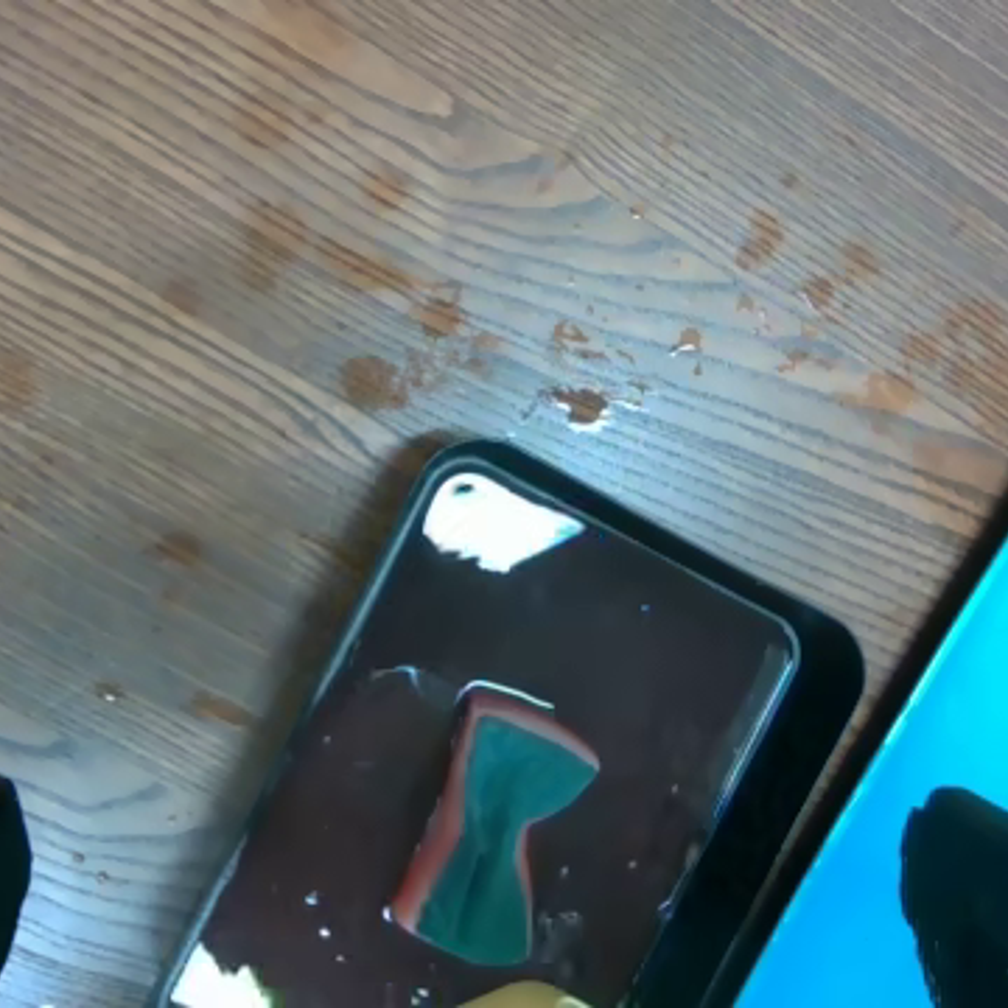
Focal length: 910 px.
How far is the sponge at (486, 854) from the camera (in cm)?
34.2
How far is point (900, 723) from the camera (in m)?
0.374
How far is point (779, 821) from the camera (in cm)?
35.5
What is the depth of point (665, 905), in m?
0.372
